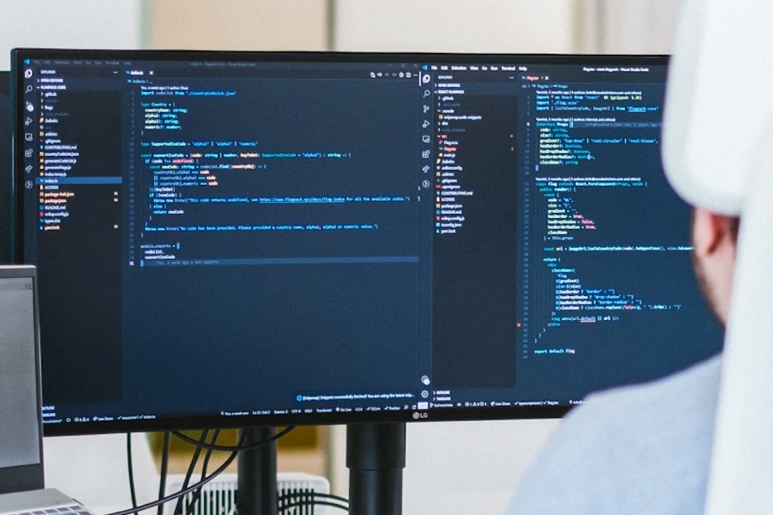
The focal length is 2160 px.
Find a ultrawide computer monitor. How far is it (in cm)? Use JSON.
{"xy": [349, 235], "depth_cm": 208.5}
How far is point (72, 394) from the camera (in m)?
2.049
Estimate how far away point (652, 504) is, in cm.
143.3
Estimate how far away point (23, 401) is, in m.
1.976
